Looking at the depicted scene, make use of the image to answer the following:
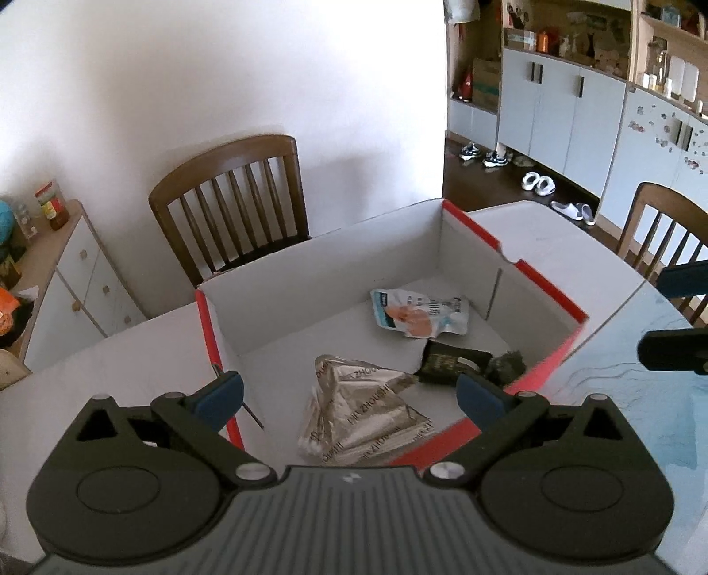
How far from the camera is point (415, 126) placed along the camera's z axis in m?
1.079

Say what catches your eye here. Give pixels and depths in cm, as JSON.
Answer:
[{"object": "white-and-blue pouch", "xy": [421, 310], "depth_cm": 35.7}, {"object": "wooden chair", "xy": [230, 199], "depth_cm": 94.0}, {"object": "dark packet", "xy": [452, 361], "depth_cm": 29.2}, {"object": "crumpled silver foil packet", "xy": [363, 412], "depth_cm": 25.8}]

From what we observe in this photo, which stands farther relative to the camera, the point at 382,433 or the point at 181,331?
the point at 181,331

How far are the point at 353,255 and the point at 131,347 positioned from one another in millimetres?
326

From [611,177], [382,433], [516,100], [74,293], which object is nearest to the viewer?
[382,433]

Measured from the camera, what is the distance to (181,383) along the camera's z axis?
1.106 feet

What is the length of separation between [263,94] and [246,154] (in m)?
0.189

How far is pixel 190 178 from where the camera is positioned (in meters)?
0.791

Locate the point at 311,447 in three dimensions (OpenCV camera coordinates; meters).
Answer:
(-0.033, 0.130, 0.259)

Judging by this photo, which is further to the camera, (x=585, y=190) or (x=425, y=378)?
(x=585, y=190)

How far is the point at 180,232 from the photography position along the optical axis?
2.848 ft

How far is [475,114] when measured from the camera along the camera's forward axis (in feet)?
7.625

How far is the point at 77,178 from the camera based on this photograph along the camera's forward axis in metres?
0.680

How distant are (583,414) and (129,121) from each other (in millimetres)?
1043

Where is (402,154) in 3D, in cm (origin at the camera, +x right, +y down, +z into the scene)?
(19.6, -52.1, 114.1)

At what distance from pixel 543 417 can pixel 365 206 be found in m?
1.209

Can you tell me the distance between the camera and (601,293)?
37.3 centimetres

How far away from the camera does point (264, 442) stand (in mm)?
270
